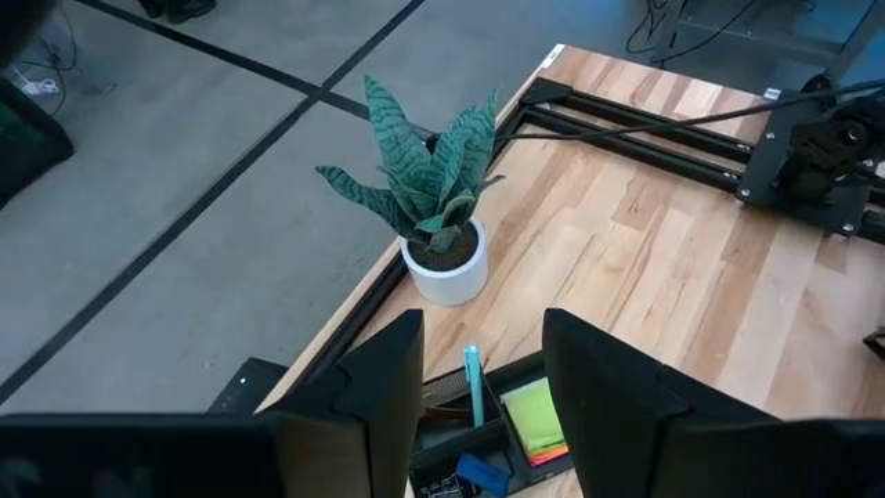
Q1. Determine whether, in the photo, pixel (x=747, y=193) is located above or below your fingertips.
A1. Above

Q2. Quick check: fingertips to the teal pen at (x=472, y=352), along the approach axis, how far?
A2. 237 millimeters

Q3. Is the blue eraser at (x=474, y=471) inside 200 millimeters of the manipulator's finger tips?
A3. No

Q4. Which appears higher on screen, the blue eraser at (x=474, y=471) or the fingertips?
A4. The fingertips

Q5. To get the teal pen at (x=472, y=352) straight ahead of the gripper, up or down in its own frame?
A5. Down

